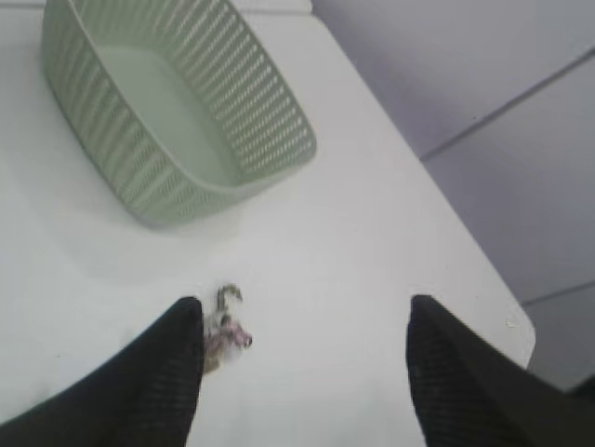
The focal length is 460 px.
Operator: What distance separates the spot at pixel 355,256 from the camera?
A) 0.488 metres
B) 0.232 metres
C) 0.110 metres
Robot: A)
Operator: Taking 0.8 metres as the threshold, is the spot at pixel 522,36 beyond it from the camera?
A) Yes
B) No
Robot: B)
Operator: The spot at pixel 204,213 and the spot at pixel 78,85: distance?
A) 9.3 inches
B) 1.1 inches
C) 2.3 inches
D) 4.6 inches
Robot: D)
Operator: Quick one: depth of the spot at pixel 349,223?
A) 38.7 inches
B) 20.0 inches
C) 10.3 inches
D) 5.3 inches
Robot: B)
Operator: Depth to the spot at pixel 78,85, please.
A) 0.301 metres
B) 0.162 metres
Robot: A)
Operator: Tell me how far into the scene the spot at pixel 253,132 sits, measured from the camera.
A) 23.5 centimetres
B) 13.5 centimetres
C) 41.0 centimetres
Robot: C)
